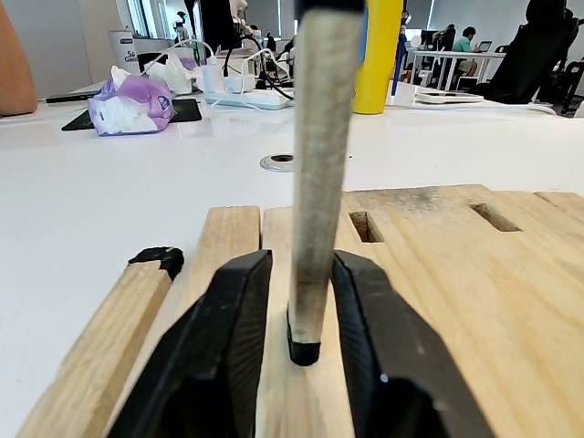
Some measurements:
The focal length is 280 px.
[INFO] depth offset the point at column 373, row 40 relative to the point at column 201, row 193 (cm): 25.1
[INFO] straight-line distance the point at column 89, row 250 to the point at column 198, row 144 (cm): 26.1
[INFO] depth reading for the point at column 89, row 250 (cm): 18.9
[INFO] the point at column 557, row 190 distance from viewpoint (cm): 26.4
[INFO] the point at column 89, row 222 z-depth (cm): 22.0
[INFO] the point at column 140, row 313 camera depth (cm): 13.1
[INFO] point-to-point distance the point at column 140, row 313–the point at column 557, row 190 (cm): 36.1
